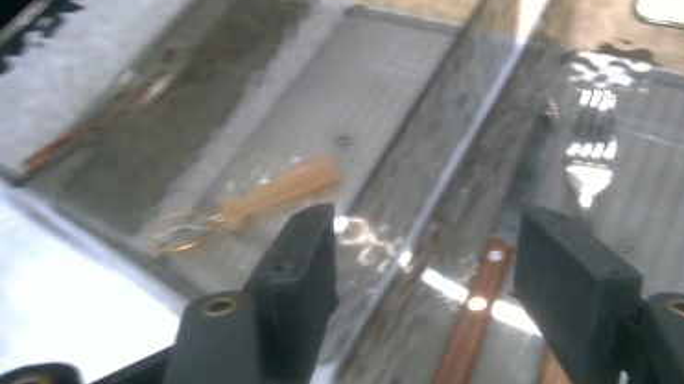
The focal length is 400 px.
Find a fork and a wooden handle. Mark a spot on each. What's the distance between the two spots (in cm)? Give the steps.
Fork: pixel (590, 152), depth ≈ 23.8 cm
Wooden handle: pixel (314, 174), depth ≈ 25.7 cm
Gap in the image plane ≈ 16.9 cm
Depth gap = 25.7 - 23.8 = 1.9 cm
Total distance = √(gap in the image plane² + depth gap²) = √(16.9² + 1.9²) = 17.0 cm
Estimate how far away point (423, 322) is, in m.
0.213
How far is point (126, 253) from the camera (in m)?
0.275
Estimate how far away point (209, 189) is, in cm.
28.3
